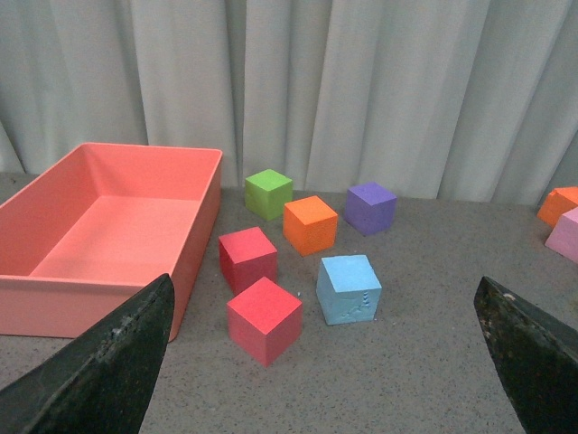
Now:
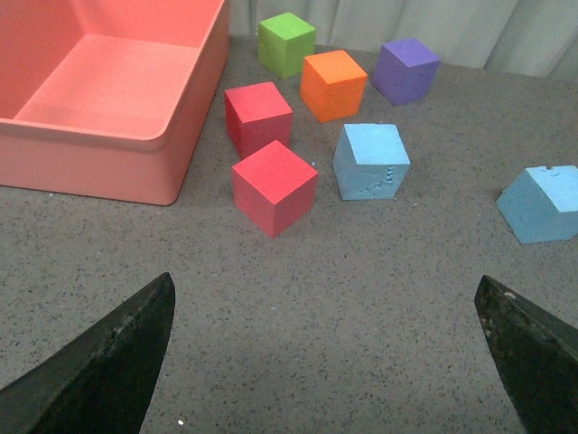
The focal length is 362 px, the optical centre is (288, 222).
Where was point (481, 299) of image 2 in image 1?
on the gripper
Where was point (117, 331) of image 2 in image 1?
on the gripper
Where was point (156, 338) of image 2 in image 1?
on the gripper
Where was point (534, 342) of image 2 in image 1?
on the gripper
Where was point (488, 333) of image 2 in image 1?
on the gripper
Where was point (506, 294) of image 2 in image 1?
on the gripper
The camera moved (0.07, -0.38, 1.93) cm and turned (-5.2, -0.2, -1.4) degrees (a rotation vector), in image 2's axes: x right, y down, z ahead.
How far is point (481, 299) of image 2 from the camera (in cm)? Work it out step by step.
Match in image 1: it moves with the camera, so can't triangulate
Estimated depth: about 9.8 cm
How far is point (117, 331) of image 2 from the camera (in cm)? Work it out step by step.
Match in image 1: it moves with the camera, so can't triangulate
Estimated depth: about 7.4 cm
